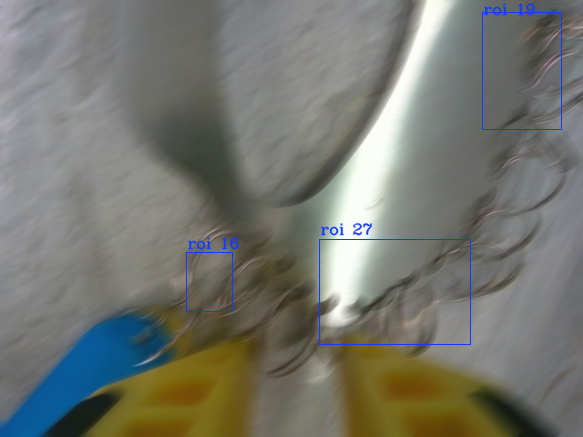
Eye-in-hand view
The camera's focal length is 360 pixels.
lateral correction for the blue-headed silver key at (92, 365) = left
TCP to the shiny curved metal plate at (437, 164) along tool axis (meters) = 0.033
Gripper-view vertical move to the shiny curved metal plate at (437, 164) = up
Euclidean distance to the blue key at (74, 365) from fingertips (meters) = 0.052
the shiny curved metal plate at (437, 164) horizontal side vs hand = right
